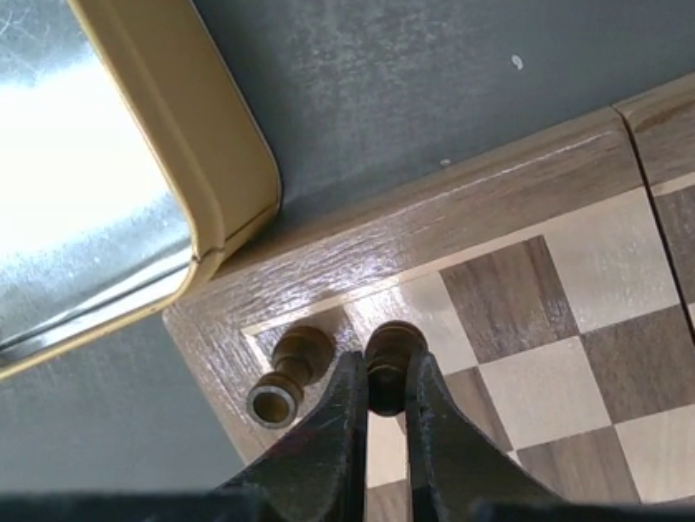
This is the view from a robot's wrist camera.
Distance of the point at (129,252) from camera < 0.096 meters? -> No.
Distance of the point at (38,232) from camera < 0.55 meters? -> Yes.
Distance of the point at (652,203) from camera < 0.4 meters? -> Yes.
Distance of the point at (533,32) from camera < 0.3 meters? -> Yes.
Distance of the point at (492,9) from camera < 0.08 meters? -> No.
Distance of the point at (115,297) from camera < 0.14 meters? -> No.
